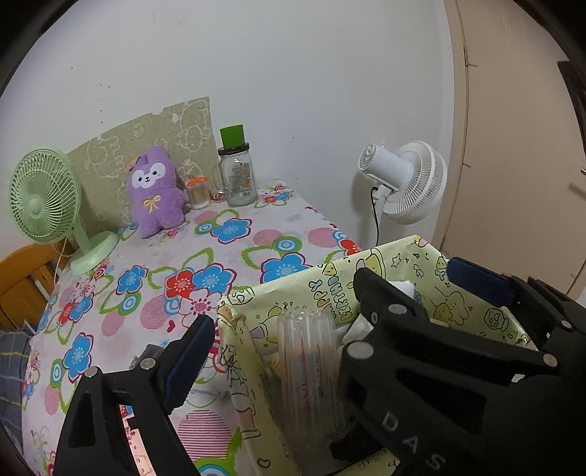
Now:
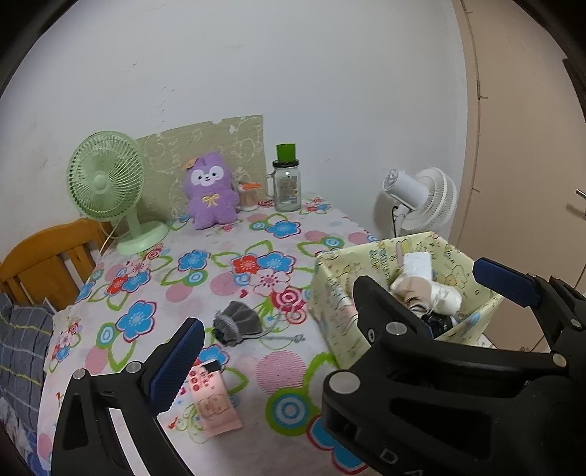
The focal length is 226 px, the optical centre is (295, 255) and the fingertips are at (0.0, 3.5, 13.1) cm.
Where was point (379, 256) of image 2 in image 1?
[328, 287]
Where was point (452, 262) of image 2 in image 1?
[447, 286]
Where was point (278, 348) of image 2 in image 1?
[201, 406]
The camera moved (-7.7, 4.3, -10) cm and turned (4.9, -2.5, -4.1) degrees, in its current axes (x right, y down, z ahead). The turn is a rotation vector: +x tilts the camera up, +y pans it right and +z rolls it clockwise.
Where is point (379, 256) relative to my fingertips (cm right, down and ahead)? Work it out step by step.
Same point in image 1: (328, 287)
Lens distortion: small
Corrected for the turn = (328, 287) rotated by (-4.9, 2.5, 4.1) degrees = (336, 310)
Parallax in y = 310 - 256 = 54 px
Pixels from centre = 310 - 255 = 55 px
Depth = (focal length * move down - pixels from centre * move ahead) / parallax = (226 * 4.3 - 55 * (-10)) / 54 = (971.8 - (-550)) / 54 = 1521.8 / 54 = 28.2 cm
Right of the camera ≈ 11.0 cm
Down from the camera ≈ 0.1 cm
Offset = (right, down, depth) - fingertips = (11.0, 0.1, 28.2) - (0.0, 3.5, 13.1) = (11.0, -3.4, 15.1) cm
Between the fingers? no
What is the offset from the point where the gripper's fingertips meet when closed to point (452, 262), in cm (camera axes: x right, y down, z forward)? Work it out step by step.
Same point in image 1: (447, 286)
Lens distortion: too large to triangulate
Depth by eye ≈ 26.0 cm
Right of the camera ≈ 22.0 cm
Down from the camera ≈ 1.0 cm
Offset = (right, down, depth) - fingertips = (22.0, 1.0, 26.0) - (0.0, 3.5, 13.1) = (22.0, -2.5, 12.9) cm
Between the fingers? no
